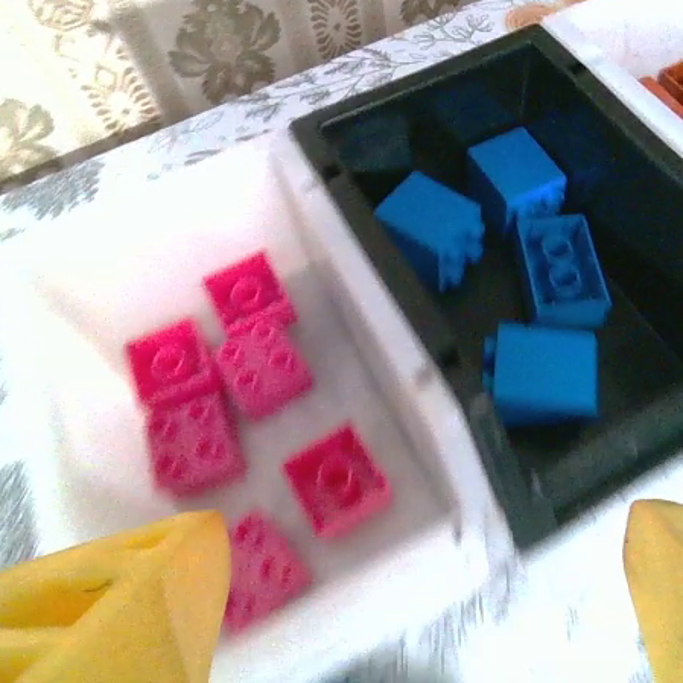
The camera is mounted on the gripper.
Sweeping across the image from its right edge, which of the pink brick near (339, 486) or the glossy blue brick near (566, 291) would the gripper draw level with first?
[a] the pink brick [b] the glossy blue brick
[b]
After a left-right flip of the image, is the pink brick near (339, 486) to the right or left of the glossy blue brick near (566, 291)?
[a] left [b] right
[b]
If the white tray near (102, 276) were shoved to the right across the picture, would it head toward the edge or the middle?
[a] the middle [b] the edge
[a]
